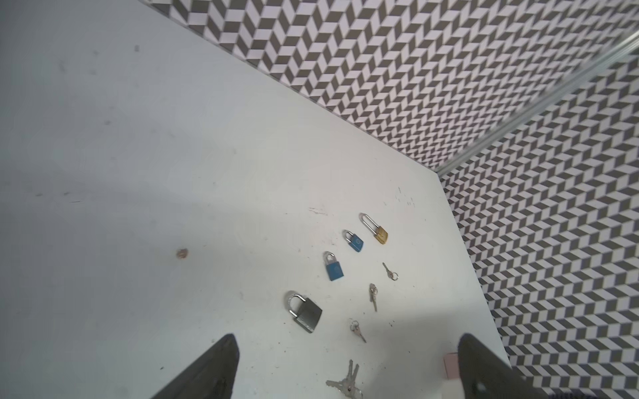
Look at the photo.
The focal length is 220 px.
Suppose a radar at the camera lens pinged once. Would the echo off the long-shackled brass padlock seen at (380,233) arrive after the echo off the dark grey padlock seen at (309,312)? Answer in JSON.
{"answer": "yes"}

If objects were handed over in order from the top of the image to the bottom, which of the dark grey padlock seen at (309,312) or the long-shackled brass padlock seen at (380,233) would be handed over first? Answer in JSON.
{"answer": "the long-shackled brass padlock"}

